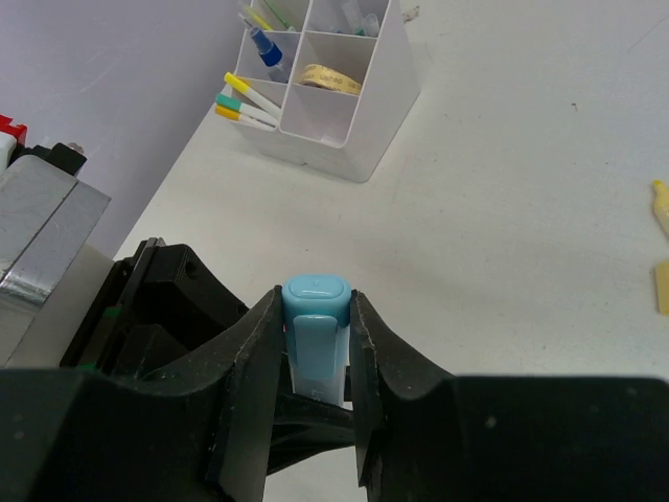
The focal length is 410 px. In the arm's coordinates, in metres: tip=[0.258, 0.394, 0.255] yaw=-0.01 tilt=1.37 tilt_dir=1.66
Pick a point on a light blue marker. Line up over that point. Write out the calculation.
Light blue marker: at (317, 314)
Where the gripper would land: (317, 302)
Gap right in the image: about 0.005 m
Gap up in the image: about -0.008 m
Image right, in the arm's axes = (cos(yaw), sin(yaw)) = (cos(-0.01), sin(-0.01)) = (1.000, -0.010)
Image up, in the arm's axes = (-sin(yaw), cos(yaw)) = (0.010, 1.000)
Move = gap right * image right + gap up * image up = 0.005 * (1.000, -0.010) + (-0.008) * (0.010, 1.000) = (0.005, -0.008) m
New position = tip + move = (0.258, 0.394) + (0.005, -0.008) = (0.263, 0.386) m
Distance to move = sqrt(0.005^2 + (-0.008)^2) = 0.009 m
Lined up to begin with (within 0.02 m)? 0.009 < 0.02, so yes
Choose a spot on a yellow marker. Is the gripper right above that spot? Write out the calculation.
Yellow marker: at (240, 86)
Where the gripper would land: (317, 302)
Gap right in the image: about -0.183 m
Gap up in the image: about 0.345 m
Image right, in the arm's axes = (cos(yaw), sin(yaw)) = (cos(-0.01), sin(-0.01)) = (1.000, -0.010)
Image up, in the arm's axes = (-sin(yaw), cos(yaw)) = (0.010, 1.000)
Move = gap right * image right + gap up * image up = -0.183 * (1.000, -0.010) + 0.345 * (0.010, 1.000) = (-0.180, 0.347) m
New position = tip + move = (0.258, 0.394) + (-0.180, 0.347) = (0.078, 0.741) m
Distance to move = sqrt((-0.180)^2 + 0.347^2) = 0.391 m
Lined up (within 0.02 m)? 0.391 >= 0.02, so no
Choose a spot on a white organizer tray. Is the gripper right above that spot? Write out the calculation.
White organizer tray: at (336, 133)
Where the gripper would land: (317, 302)
Gap right in the image: about -0.090 m (as if seen from straight overhead; perspective puts the point's pixel right of the landing spot)
Gap up in the image: about 0.293 m
Image right, in the arm's axes = (cos(yaw), sin(yaw)) = (cos(-0.01), sin(-0.01)) = (1.000, -0.010)
Image up, in the arm's axes = (-sin(yaw), cos(yaw)) = (0.010, 1.000)
Move = gap right * image right + gap up * image up = -0.090 * (1.000, -0.010) + 0.293 * (0.010, 1.000) = (-0.087, 0.294) m
New position = tip + move = (0.258, 0.394) + (-0.087, 0.294) = (0.171, 0.688) m
Distance to move = sqrt((-0.087)^2 + 0.294^2) = 0.307 m
Lined up (within 0.02 m)? 0.307 >= 0.02, so no
